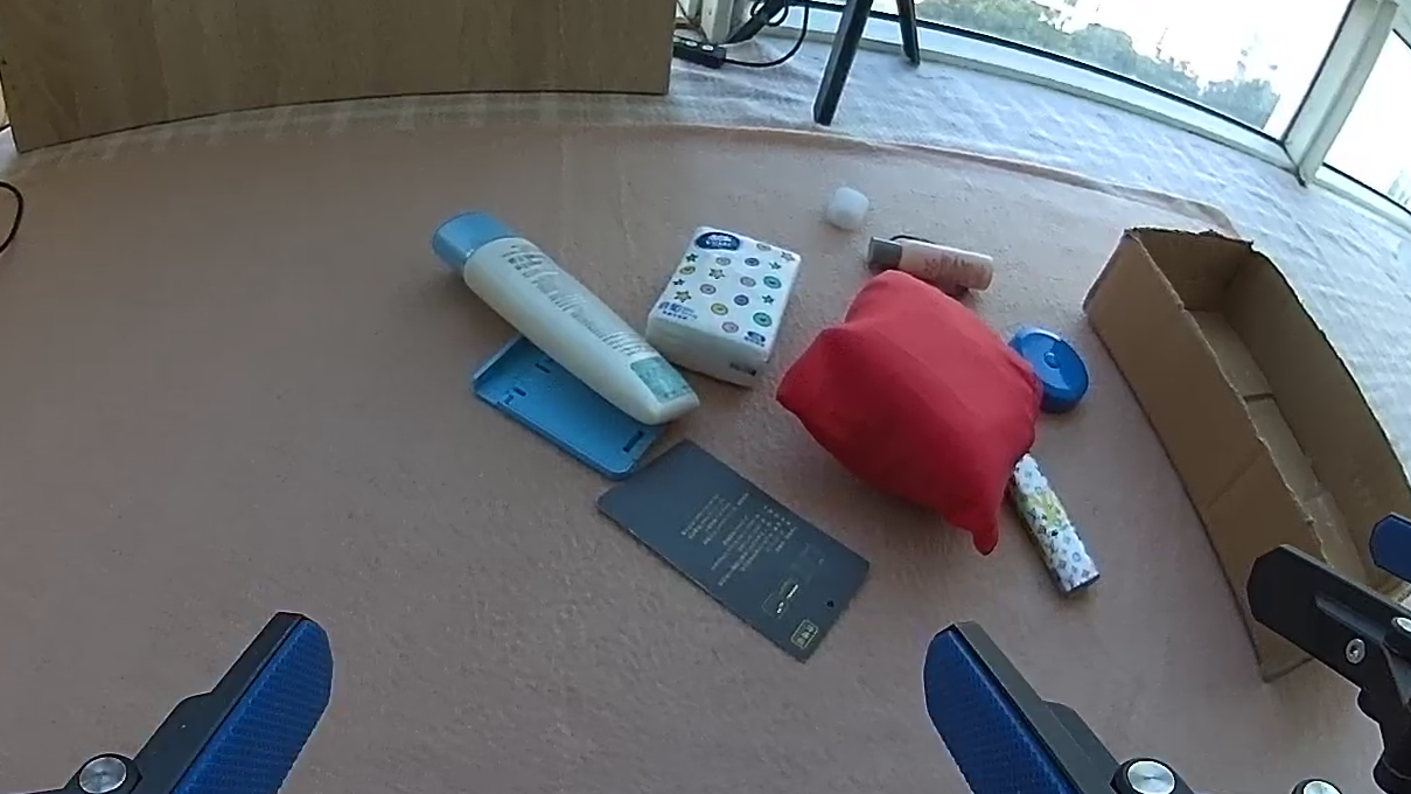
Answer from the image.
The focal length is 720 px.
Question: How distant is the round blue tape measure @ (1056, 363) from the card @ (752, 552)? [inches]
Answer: 8.0 in

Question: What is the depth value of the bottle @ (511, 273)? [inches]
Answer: 11.9 in

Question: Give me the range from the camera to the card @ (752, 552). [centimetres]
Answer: 26.8 cm

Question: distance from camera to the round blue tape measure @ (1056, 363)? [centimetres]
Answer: 32.9 cm

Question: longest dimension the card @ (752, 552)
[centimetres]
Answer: 9.6 cm

